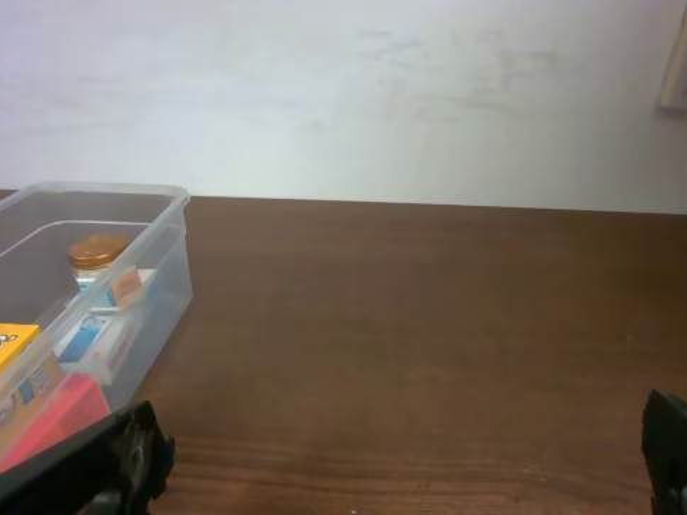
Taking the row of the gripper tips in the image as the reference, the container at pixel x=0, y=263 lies above it.
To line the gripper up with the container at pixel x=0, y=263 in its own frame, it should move 282 mm to the left and 75 mm down.
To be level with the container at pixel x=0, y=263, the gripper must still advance 231 mm.
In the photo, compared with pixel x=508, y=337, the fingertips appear lower.
